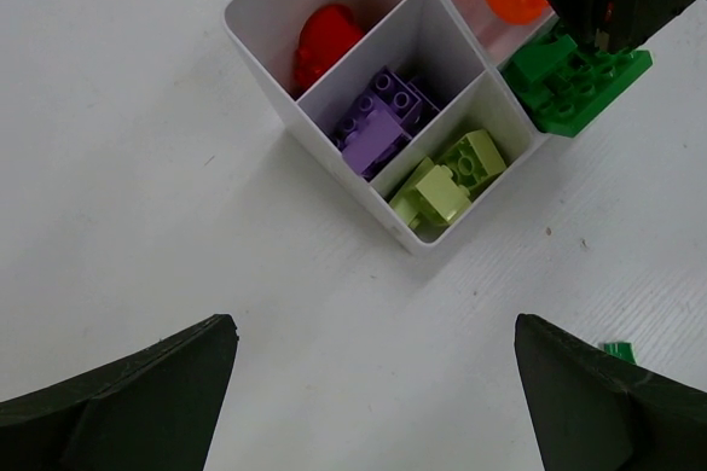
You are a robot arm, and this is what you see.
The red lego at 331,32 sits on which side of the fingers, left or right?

Left for the red lego at 331,32.

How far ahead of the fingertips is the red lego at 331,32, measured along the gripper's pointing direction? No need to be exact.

Still 8 in.

